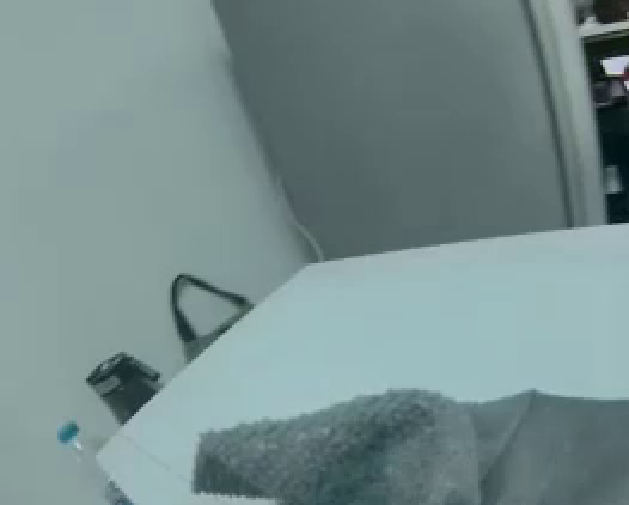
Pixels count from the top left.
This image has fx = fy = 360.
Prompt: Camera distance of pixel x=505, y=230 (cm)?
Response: about 55.8 cm

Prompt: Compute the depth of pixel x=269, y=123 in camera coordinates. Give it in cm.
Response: about 72.1 cm

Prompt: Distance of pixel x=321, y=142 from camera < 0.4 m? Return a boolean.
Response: false

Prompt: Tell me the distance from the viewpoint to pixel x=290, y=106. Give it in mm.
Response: about 681 mm

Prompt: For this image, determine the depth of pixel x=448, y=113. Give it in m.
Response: about 0.538 m

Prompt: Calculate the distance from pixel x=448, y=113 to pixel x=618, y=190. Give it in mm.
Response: about 1712 mm

